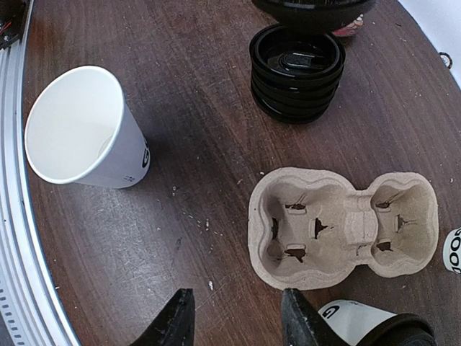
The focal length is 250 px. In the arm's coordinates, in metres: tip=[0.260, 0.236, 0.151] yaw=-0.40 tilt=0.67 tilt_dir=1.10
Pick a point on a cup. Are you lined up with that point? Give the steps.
Cup: at (83, 138)
Where the gripper would land if lowered straight down: (229, 262)
Gap right in the picture ≈ -0.139 m
Gap up in the picture ≈ 0.112 m
Picture right, in the arm's axes = (cos(yaw), sin(yaw)) = (cos(-0.40), sin(-0.40)) = (0.921, -0.389)
Picture up, in the arm's axes = (-sin(yaw), cos(yaw)) = (0.389, 0.921)
Move = gap right × picture right + gap up × picture up = -0.139 × (0.921, -0.389) + 0.112 × (0.389, 0.921) = (-0.084, 0.157) m
New position = tip + move = (0.260, 0.236) + (-0.084, 0.157) = (0.176, 0.393) m
Distance to move = √((-0.084)² + 0.157²) = 0.178 m
Lined up (within 0.02 m)? 0.178 ≥ 0.02, so no
